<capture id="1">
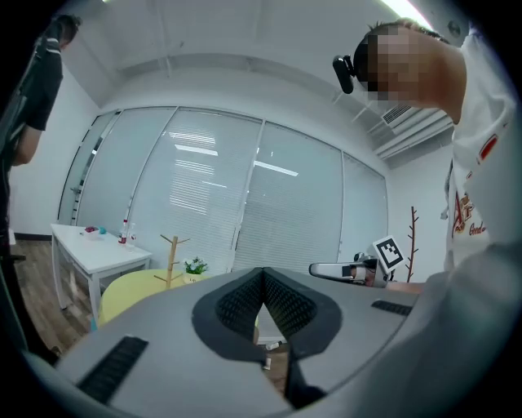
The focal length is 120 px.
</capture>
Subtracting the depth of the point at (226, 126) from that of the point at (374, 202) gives 0.252 m.
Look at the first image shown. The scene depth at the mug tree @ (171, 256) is 0.471 m.
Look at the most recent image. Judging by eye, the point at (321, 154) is 1.343 m from the camera.
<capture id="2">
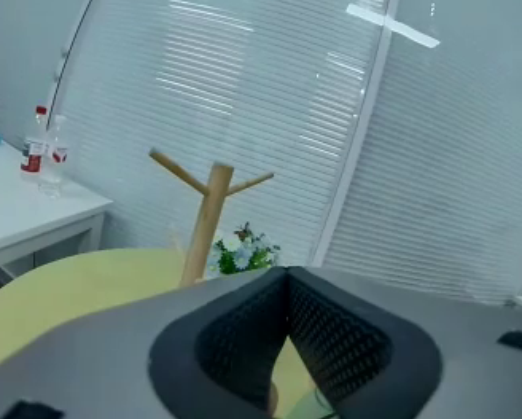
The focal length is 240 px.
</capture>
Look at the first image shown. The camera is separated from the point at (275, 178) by 1.179 m.
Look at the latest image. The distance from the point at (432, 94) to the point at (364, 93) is 0.257 m.
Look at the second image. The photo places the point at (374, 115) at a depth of 0.667 m.
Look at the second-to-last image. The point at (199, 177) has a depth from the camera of 1.048 m.
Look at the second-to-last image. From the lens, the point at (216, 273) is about 0.960 m away.
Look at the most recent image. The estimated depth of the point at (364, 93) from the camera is 0.649 m.
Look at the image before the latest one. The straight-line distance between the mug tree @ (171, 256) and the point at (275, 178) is 1.030 m.
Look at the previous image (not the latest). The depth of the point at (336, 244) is 1.198 m.
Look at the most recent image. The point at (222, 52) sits 0.645 m from the camera.
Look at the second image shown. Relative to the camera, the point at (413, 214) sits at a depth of 0.740 m.
